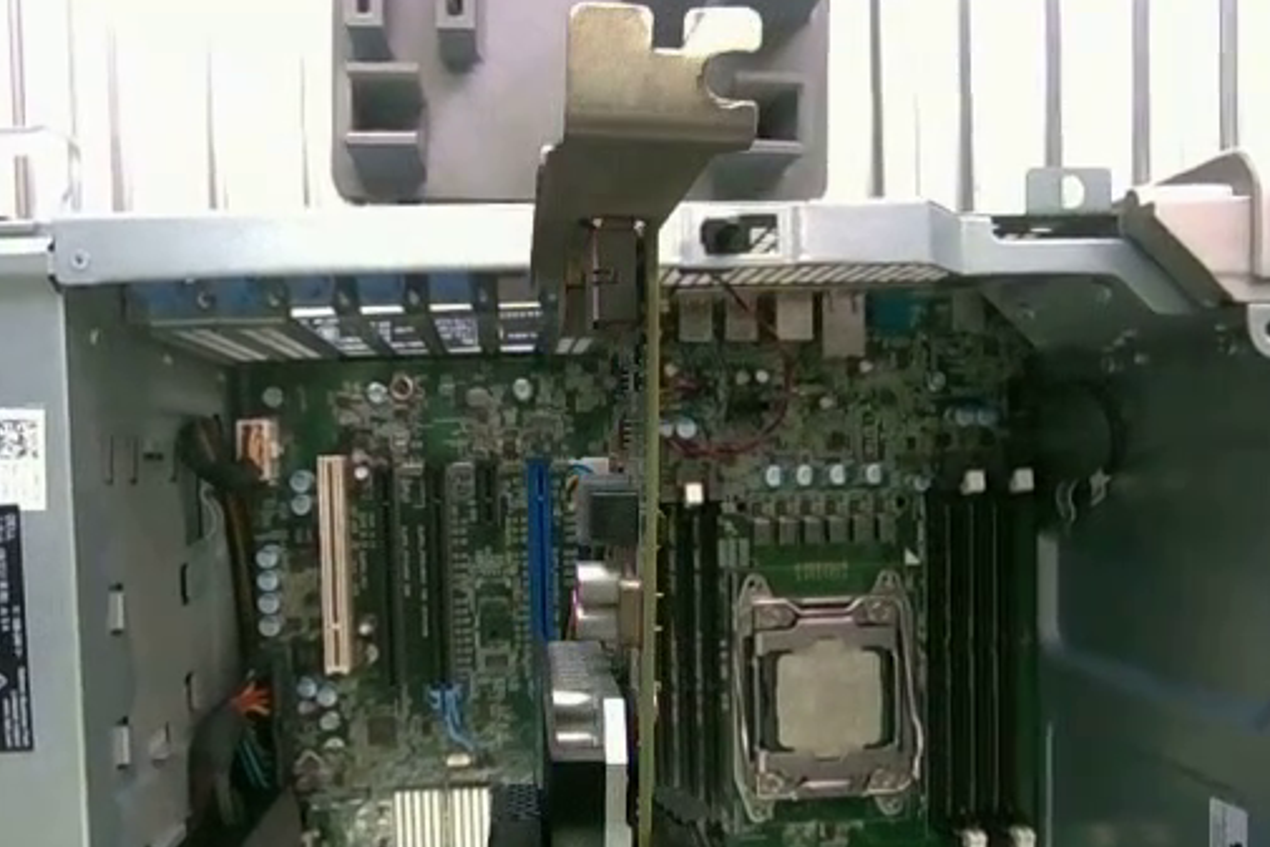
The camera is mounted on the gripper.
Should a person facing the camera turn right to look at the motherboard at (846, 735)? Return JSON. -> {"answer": "no"}
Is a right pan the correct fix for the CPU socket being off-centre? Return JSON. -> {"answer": "yes"}
